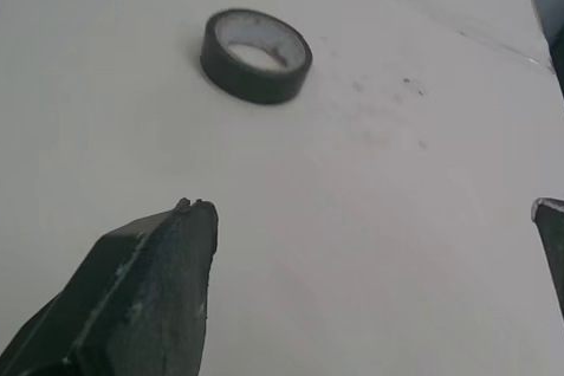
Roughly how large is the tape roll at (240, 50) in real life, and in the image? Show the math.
Real size ≈ 5.1 cm
Edge pixels: (204, 34), (304, 79)
Apparent size = √((304 - 204)² + (79 - 34)²) = 110 px
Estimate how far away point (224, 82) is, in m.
0.217
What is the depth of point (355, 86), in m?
0.274
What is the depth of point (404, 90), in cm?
29.6
